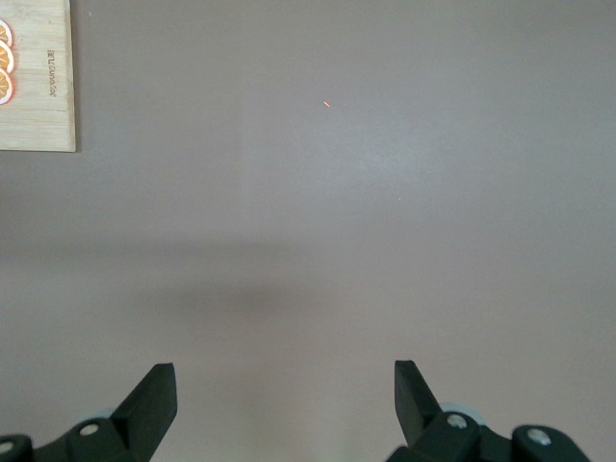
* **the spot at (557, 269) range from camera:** 628mm
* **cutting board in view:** YES
